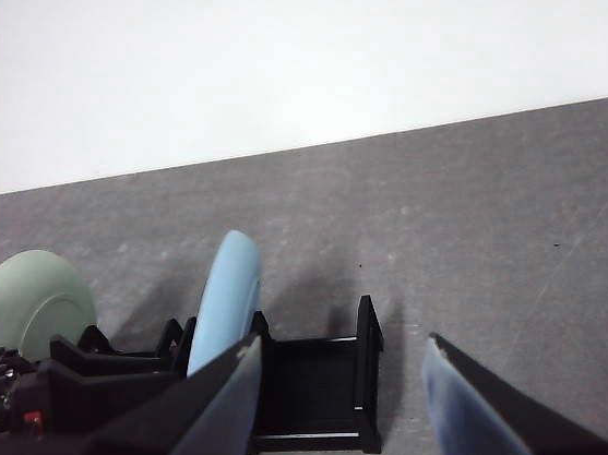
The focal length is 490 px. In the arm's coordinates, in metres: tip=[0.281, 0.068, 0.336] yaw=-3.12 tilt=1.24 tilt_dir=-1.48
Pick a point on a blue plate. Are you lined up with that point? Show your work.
Blue plate: pixel (228, 297)
Going straight down, the gripper lands: below the image
Gap right in the image ~ -0.111 m
Gap up in the image ~ 0.168 m
Image right, in the arm's axes = (cos(yaw), sin(yaw)) = (cos(-3.12), sin(-3.12)) = (-1.000, -0.022)
Image up, in the arm's axes = (-sin(yaw), cos(yaw)) = (0.022, -1.000)
Move = gap right * image right + gap up * image up = -0.111 * (-1.000, -0.022) + 0.168 * (0.022, -1.000) = (0.115, -0.166) m
Goal = tip + move = (0.281, 0.068) + (0.115, -0.166) = (0.396, -0.098) m
Length of the move = sqrt(0.115**2 + (-0.166)**2) = 0.202 m
Lined up (within 0.02 m)? 0.202 >= 0.02, so no
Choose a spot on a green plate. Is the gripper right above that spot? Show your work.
Green plate: pixel (35, 301)
Going straight down, the gripper lands: below the image
Gap right in the image ~ -0.310 m
Gap up in the image ~ 0.221 m
Image right, in the arm's axes = (cos(yaw), sin(yaw)) = (cos(-3.12), sin(-3.12)) = (-1.000, -0.022)
Image up, in the arm's axes = (-sin(yaw), cos(yaw)) = (0.022, -1.000)
Move = gap right * image right + gap up * image up = -0.310 * (-1.000, -0.022) + 0.221 * (0.022, -1.000) = (0.315, -0.214) m
Goal = tip + move = (0.281, 0.068) + (0.315, -0.214) = (0.596, -0.146) m
Length of the move = sqrt(0.315**2 + (-0.214)**2) = 0.381 m
Lined up (within 0.02 m)? 0.381 >= 0.02, so no
